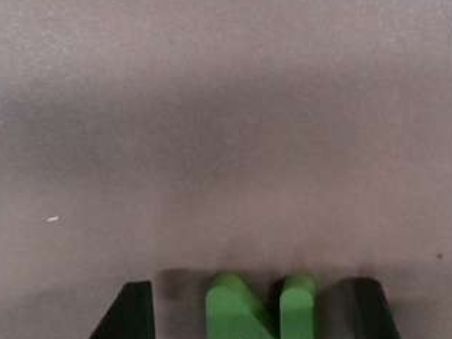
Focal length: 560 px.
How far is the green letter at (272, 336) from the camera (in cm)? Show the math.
Real size ≈ 2.8 cm
Endpoints: (207, 336), (315, 336)
Size in the image = 315 - 207 = 108 px
Distance = focal length * real size / size in the image = 560 * 2.8 / 108 = 14.5 cm
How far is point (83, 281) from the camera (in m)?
0.162
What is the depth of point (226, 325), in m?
0.146
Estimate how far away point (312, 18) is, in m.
0.147
